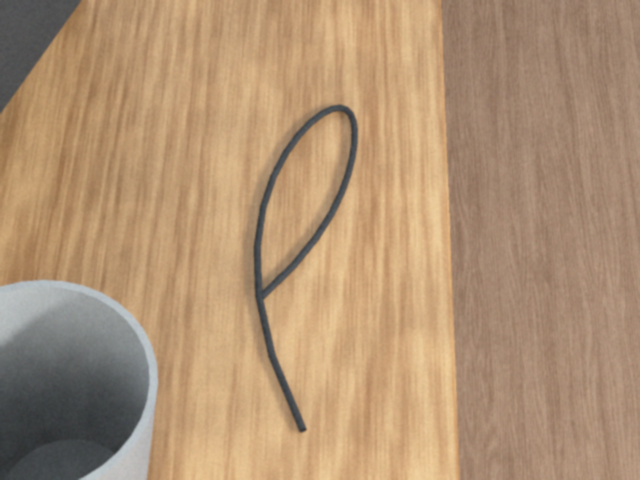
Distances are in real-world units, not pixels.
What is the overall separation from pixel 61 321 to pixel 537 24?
1334 millimetres

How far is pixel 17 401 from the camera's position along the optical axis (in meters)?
0.563

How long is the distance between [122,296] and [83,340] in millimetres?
101

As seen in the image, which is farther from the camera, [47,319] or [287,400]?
[287,400]

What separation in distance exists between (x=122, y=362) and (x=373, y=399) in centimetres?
12.9

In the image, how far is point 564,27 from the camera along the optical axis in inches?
69.72

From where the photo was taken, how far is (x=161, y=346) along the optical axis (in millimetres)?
625

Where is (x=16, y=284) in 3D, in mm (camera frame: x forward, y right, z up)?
(519, -115, -17)

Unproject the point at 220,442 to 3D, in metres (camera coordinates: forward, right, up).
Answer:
(0.597, -0.043, -0.088)

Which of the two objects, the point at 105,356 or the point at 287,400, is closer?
the point at 105,356

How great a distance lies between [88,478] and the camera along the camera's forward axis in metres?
0.474

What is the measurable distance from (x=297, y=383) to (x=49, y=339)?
0.407ft

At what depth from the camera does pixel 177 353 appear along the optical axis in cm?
62.3

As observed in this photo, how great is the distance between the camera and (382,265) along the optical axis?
2.144 feet

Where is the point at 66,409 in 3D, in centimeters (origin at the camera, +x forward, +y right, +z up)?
(57.6, -10.7, -7.1)

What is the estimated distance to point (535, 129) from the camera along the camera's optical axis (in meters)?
1.670

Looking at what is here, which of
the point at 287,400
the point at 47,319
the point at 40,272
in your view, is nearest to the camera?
the point at 47,319

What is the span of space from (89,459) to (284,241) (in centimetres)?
14.4

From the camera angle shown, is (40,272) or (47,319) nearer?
(47,319)

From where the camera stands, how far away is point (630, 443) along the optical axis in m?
1.426

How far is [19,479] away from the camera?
1.906 feet

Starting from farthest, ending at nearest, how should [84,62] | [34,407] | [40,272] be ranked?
[84,62] > [40,272] > [34,407]

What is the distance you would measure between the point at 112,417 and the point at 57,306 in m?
0.066
